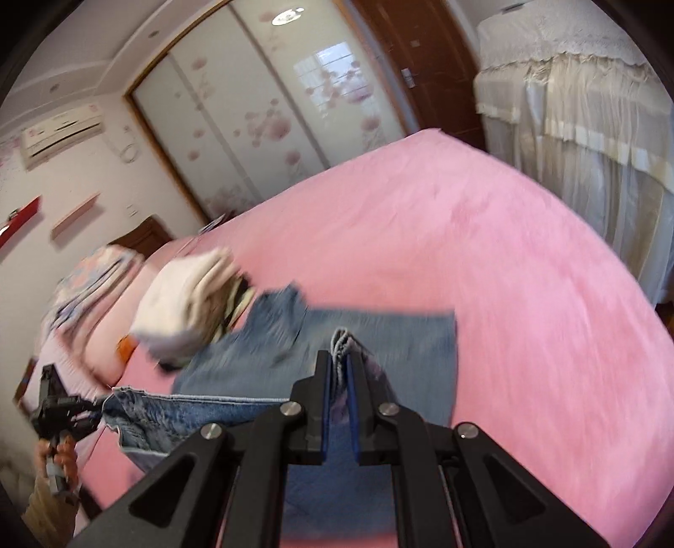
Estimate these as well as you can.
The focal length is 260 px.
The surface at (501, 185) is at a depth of 49.7 centimeters.
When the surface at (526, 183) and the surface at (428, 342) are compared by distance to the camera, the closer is the surface at (428, 342).
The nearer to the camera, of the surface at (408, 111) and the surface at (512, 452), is the surface at (512, 452).
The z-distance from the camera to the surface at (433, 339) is 31.8 centimeters.
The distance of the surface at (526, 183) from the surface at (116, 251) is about 158.3 centimeters.
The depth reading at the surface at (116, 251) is 89.9 centimeters.
